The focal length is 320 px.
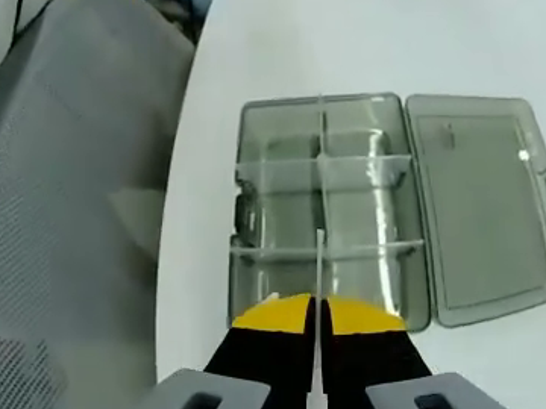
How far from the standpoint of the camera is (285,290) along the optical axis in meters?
0.224

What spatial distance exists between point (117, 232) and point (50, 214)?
6.5 cm

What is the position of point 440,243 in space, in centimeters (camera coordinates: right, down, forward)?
(10.4, 2.7, 18.2)

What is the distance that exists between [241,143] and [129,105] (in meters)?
0.142

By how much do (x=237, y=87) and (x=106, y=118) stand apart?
13.0cm

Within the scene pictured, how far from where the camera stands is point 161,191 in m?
0.309

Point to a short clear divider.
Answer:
[319,247]

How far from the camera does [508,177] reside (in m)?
0.187

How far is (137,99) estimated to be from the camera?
28.4 centimetres

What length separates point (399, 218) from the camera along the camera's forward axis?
8.57 inches

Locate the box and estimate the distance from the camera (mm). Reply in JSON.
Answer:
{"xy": [325, 197], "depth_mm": 237}

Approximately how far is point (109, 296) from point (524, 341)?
32.7cm

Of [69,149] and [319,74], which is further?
[319,74]

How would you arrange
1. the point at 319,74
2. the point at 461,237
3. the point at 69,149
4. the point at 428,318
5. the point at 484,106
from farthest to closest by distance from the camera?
the point at 319,74 → the point at 69,149 → the point at 484,106 → the point at 461,237 → the point at 428,318

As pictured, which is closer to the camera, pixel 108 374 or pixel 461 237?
pixel 461 237

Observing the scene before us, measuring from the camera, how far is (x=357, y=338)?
0.084 m

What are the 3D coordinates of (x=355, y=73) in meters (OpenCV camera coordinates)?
(0.075, -0.121, 0.272)

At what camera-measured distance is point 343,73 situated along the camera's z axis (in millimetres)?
274

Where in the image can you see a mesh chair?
[44,238]

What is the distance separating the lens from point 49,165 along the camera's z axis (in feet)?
0.712
